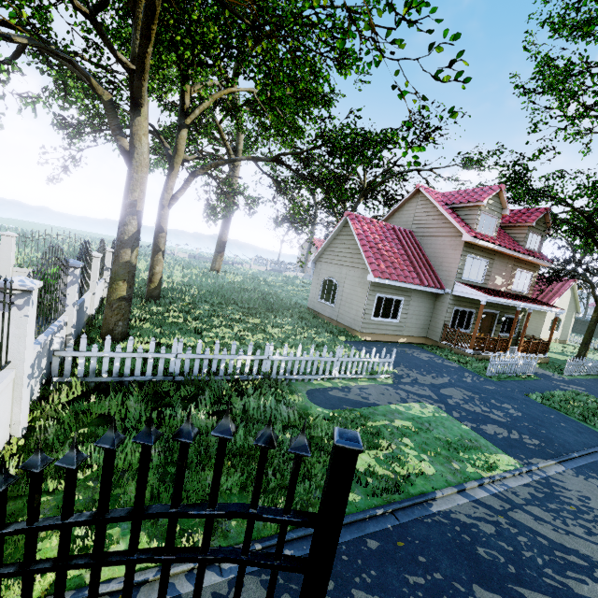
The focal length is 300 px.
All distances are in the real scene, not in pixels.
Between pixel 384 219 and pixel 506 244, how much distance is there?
780 centimetres

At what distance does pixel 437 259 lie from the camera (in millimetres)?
17688

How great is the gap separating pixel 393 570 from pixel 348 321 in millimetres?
12933

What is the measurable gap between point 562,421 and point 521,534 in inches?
284

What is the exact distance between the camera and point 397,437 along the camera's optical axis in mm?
6973

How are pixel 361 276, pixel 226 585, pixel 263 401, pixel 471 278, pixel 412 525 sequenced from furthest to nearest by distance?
pixel 471 278 → pixel 361 276 → pixel 263 401 → pixel 412 525 → pixel 226 585

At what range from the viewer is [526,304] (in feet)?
57.6

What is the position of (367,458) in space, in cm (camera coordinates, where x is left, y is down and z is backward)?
(-139, 322, -604)

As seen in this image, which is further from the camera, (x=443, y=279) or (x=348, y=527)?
(x=443, y=279)

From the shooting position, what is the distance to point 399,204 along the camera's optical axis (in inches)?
810

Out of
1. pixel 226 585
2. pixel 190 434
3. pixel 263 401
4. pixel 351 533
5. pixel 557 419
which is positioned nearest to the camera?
pixel 190 434

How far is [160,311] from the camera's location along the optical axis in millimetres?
12672

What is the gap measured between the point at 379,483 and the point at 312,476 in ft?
3.95

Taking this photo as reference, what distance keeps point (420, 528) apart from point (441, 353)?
1227cm

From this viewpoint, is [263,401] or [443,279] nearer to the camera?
[263,401]

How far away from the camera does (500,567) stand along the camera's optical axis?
4.17m

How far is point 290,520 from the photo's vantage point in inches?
51.2

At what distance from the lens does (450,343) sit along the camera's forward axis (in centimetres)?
1647

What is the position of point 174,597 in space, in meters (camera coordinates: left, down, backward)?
(1.31, 3.13, -3.13)

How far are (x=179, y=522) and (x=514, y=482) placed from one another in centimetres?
653

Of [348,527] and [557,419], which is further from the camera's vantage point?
[557,419]

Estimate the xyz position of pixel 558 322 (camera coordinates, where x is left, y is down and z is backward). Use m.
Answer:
(-26.49, 2.43, -30.55)

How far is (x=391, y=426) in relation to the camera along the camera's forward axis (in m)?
7.40
